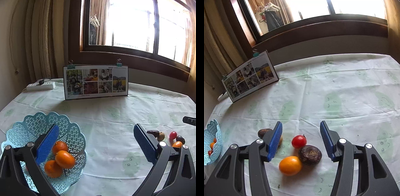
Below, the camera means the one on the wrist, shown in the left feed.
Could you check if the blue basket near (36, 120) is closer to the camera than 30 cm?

Yes.

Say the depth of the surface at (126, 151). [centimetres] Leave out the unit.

19.8

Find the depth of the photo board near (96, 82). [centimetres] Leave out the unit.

39.5

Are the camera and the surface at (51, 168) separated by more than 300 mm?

No.

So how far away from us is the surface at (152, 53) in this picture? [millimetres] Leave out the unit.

743

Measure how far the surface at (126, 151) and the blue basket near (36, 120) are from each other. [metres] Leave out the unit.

0.258

